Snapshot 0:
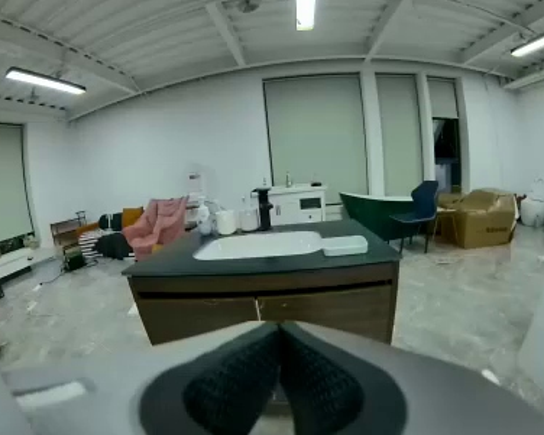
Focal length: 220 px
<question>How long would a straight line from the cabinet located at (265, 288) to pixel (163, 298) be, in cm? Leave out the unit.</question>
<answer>31</answer>
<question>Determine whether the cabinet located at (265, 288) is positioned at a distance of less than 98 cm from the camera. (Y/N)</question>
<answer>Y</answer>
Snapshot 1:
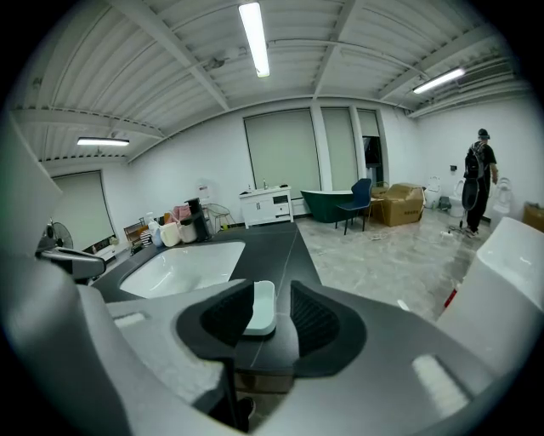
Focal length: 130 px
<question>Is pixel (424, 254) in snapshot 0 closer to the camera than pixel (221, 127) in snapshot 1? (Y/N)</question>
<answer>Y</answer>
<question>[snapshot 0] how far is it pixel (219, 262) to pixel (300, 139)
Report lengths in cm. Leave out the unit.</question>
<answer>314</answer>
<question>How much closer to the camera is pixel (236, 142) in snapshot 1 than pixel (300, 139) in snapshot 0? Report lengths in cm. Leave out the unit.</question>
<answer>73</answer>
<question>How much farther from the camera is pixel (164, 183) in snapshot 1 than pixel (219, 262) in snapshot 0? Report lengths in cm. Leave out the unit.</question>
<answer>227</answer>
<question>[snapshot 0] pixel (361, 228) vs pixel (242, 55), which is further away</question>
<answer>pixel (242, 55)</answer>
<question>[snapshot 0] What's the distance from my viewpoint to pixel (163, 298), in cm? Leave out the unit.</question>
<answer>60</answer>
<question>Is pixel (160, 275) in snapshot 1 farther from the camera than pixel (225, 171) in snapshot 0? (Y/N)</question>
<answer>N</answer>
